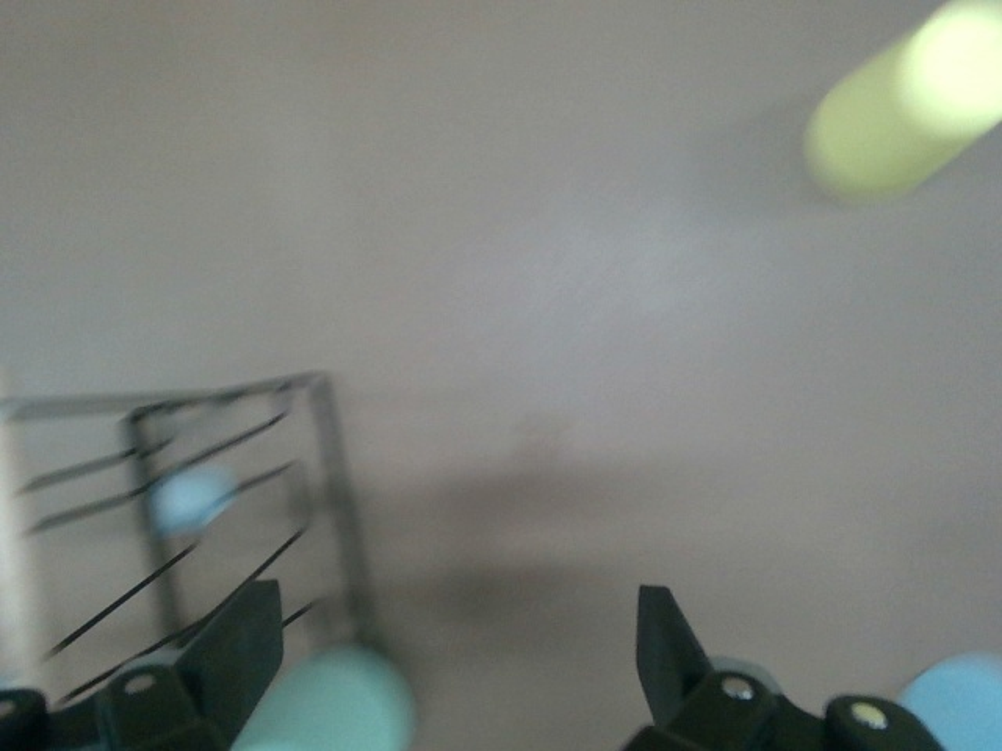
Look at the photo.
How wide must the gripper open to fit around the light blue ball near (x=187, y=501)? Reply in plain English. 0.041 meters
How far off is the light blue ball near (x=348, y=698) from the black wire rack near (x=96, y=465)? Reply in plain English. approx 0.229 meters
